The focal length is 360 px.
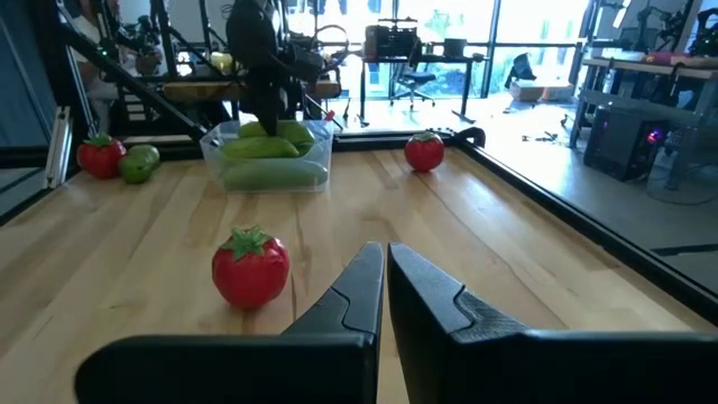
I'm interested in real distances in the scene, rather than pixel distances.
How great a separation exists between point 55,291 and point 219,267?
18.6 cm

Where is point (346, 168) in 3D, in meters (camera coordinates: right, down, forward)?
(-0.020, -0.062, 0.669)

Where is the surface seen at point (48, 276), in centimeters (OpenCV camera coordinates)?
(-31.6, 7.5, 37.4)

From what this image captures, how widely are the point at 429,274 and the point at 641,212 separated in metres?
2.764

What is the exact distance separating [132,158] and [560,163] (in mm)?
3197

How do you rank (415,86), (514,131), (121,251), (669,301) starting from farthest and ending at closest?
(415,86)
(514,131)
(121,251)
(669,301)

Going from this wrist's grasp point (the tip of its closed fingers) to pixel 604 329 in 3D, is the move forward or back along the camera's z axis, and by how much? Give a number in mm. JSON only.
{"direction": "forward", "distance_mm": 205}

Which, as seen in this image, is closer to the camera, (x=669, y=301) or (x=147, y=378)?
(x=147, y=378)

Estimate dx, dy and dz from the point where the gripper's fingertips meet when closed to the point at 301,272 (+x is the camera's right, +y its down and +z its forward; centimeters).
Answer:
(-6.9, 5.4, 27.7)

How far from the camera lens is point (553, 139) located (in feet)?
11.215

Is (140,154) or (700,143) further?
(700,143)

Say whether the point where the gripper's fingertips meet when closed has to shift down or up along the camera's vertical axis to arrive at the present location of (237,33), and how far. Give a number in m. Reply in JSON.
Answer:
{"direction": "up", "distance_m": 0.216}

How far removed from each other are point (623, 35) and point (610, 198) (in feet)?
5.403

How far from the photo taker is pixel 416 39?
131.80 inches

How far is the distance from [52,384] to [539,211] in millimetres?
554

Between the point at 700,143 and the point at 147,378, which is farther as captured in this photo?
the point at 700,143

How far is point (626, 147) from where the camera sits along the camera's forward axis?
2676 mm

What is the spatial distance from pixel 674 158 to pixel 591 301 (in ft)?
10.059

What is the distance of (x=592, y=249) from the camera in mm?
430

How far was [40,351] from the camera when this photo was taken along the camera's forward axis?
288 millimetres

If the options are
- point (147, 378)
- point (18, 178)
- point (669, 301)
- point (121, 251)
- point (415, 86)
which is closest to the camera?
point (147, 378)

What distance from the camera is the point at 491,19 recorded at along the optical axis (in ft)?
12.443

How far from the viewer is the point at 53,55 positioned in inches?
22.96

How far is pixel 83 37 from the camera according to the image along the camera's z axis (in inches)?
23.79

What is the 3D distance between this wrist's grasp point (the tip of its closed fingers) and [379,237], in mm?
342

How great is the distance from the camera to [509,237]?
452mm

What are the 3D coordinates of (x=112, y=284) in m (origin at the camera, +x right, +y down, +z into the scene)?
(-0.244, 0.081, 0.364)
